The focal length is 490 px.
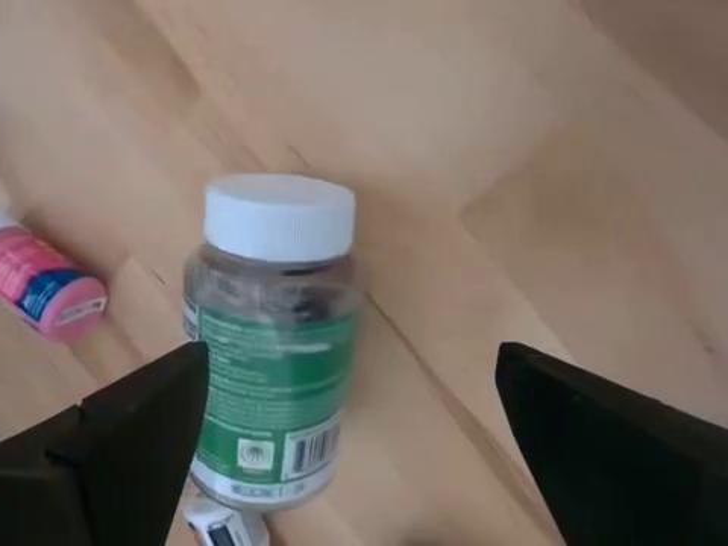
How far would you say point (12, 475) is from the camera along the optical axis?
0.145 ft

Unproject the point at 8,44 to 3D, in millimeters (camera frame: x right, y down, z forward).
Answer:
(-179, -116, 229)

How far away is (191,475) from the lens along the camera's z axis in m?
0.174

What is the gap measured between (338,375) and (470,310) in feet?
0.187

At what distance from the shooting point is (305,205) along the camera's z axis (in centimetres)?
14.3

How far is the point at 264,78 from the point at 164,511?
158 millimetres

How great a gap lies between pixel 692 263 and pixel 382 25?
12.4cm

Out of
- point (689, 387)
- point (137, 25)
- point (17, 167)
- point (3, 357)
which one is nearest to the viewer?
point (689, 387)

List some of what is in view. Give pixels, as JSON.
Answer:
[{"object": "clear green-label bottle", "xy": [272, 364]}]

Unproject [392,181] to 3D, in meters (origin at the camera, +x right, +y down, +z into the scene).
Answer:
(0.010, -0.034, 0.183)

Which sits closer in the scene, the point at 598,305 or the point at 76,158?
the point at 598,305

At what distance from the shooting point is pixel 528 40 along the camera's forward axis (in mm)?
156

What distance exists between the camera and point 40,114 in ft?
0.769

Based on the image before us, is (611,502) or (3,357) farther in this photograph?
(3,357)

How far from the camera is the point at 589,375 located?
9.2cm

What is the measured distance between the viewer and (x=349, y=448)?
227 mm

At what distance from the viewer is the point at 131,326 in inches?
10.05

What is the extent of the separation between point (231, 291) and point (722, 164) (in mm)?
146
